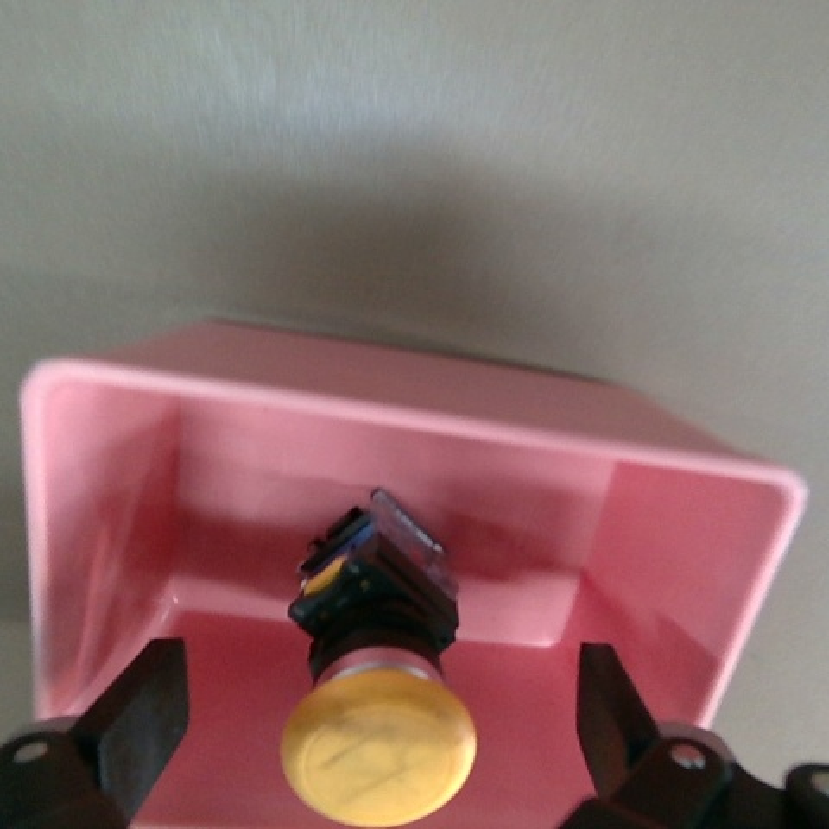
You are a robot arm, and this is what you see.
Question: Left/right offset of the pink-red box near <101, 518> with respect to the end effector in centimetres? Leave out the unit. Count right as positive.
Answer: -6.0

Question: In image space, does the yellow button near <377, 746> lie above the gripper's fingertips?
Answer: no

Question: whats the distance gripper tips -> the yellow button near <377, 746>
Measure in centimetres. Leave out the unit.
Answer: 3.6

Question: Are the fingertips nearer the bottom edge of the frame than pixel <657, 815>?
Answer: no

